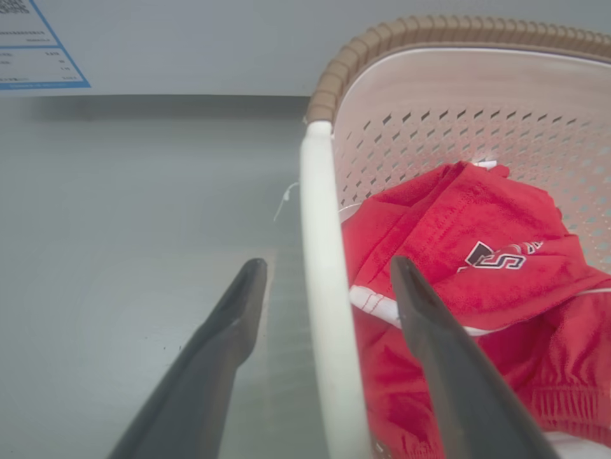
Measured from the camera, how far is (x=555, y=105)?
0.599ft

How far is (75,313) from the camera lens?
0.677ft

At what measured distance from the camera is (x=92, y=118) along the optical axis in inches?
9.86

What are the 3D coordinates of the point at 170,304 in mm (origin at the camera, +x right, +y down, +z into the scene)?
(-90, 51, 215)

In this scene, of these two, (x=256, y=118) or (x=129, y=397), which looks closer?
(x=129, y=397)

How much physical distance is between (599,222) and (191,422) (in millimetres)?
325

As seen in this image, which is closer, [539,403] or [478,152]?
[539,403]

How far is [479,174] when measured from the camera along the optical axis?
0.627 feet

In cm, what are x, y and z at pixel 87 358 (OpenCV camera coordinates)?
(-13.6, 8.1, 19.9)

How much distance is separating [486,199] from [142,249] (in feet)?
0.771

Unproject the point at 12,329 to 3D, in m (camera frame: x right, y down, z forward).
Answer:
(-0.183, 0.063, 0.199)

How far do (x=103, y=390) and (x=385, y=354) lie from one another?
0.576 ft

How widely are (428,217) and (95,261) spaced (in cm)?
22.4

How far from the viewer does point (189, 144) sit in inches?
9.97

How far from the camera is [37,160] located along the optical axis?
23.4cm

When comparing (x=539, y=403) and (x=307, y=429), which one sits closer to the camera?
(x=539, y=403)

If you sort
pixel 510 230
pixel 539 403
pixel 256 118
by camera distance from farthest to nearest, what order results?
pixel 256 118 → pixel 510 230 → pixel 539 403

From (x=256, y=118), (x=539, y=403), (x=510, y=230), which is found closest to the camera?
(x=539, y=403)

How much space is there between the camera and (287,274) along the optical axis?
0.757 feet

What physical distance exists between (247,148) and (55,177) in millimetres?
136

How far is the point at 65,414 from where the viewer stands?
0.187 meters

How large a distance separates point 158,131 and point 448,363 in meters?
0.260

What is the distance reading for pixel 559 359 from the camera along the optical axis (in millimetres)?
137
